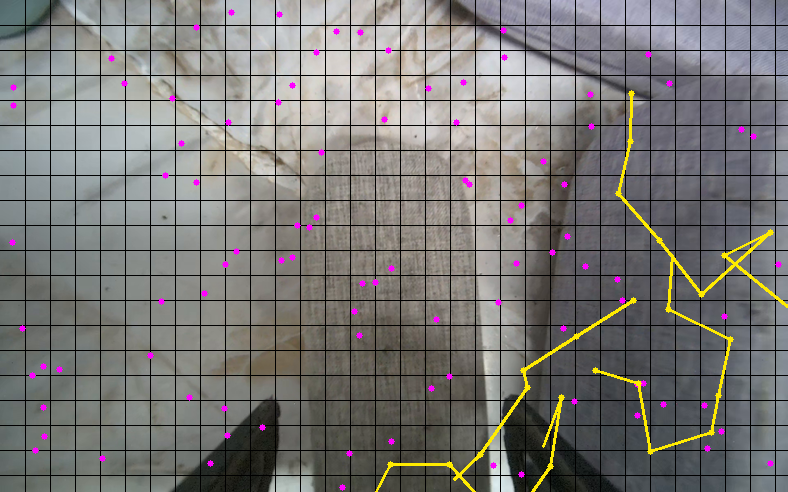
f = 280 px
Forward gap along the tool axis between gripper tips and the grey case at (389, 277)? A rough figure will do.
~14 millimeters
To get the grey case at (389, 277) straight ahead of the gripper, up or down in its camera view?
up
